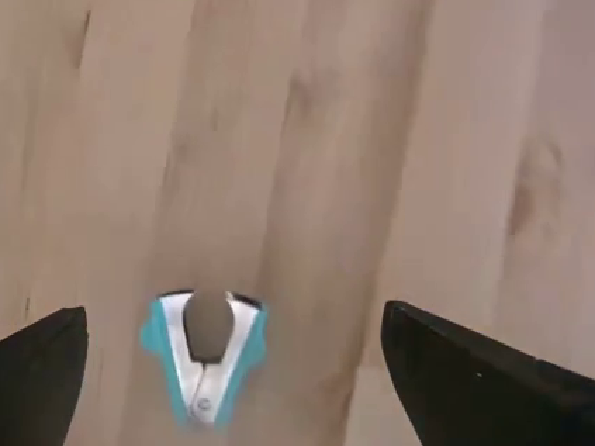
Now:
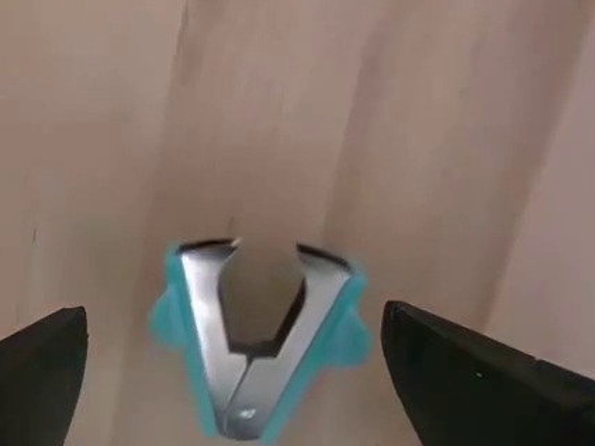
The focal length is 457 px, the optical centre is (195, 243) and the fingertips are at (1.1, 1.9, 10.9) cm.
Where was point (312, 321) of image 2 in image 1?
[239, 340]
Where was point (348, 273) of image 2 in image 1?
[257, 309]
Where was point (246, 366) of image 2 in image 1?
[202, 370]
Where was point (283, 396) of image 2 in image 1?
[227, 390]
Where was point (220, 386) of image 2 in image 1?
[186, 383]
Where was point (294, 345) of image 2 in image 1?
[230, 355]
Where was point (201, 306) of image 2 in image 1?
[173, 329]
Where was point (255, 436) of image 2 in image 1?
[211, 422]
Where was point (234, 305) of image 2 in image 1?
[196, 334]
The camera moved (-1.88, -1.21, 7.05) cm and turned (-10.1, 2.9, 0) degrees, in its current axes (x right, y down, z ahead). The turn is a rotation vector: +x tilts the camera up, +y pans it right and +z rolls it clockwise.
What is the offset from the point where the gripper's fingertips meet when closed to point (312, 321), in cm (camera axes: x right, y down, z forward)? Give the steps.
In image 1: (239, 340)
Lens distortion: small
Corrected for the turn = (239, 340) rotated by (10.1, -2.9, 0) degrees = (215, 258)
Shift in x = 215 − 312 = -97 px
Pixels from centre = 215 − 195 = 20 px
Depth = (focal length × move right − pixels from centre × move ahead) ÷ shift = (457 × (-1.88) − 20 × 7.05) ÷ (-97) = (-859.16 − 141) ÷ (-97) = -1000.16 ÷ (-97) = 10.3 cm
Right of the camera = (x − centre x) × depth ÷ focal length = (312 − 195) × 10.3 ÷ 457 = 2.6 cm
Down from the camera = (y − centre y) × depth ÷ focal length = (321 − 243) × 10.3 ÷ 457 = 1.8 cm
Offset = (right, down, depth) − fingertips = (2.6, 1.8, 10.3) − (1.1, 1.9, 10.9) = (1.5, -0.1, -0.6) cm
If I closed now, would that point be between the fingertips? yes
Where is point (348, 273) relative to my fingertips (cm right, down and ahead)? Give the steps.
In image 1: (257, 309)
Lens distortion: small
Corrected for the turn = (257, 309) rotated by (10.1, -2.9, 0) degrees = (233, 228)
Shift in x = 233 − 348 = -115 px
Pixels from centre = 233 − 195 = 38 px
Depth = (focal length × move right − pixels from centre × move ahead) ÷ shift = (457 × (-1.88) − 38 × 7.05) ÷ (-115) = (-859.16 − 267.9) ÷ (-115) = -1127.06 ÷ (-115) = 9.8 cm
Right of the camera = (x − centre x) × depth ÷ focal length = (348 − 195) × 9.8 ÷ 457 = 3.3 cm
Down from the camera = (y − centre y) × depth ÷ focal length = (273 − 243) × 9.8 ÷ 457 = 0.6 cm
Offset = (right, down, depth) − fingertips = (3.3, 0.6, 9.8) − (1.1, 1.9, 10.9) = (2.2, -1.3, -1.1) cm
If I closed now, would that point be between the fingertips? maybe
